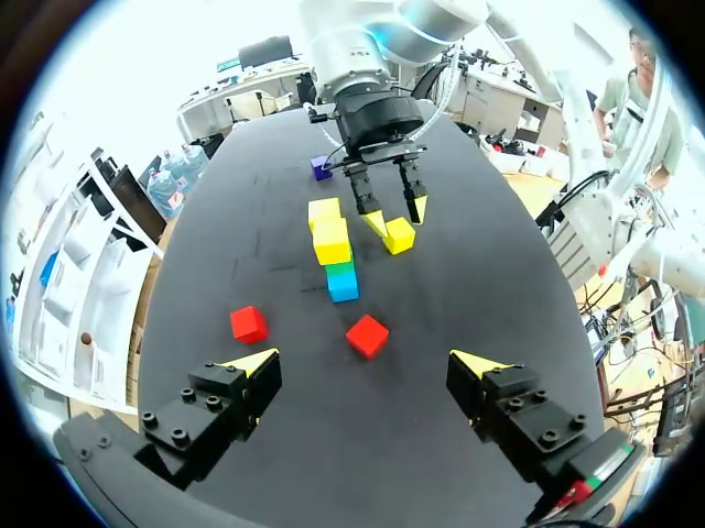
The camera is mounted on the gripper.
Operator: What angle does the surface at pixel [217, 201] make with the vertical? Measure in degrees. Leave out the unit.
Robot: 90
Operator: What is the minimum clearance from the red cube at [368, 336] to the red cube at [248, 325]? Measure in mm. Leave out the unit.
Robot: 94
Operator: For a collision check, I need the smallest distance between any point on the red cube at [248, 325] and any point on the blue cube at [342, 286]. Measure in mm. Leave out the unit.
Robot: 82
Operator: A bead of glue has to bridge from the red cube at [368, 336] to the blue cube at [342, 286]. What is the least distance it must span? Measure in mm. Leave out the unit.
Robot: 33
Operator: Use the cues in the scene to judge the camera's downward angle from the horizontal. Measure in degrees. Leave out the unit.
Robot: 57
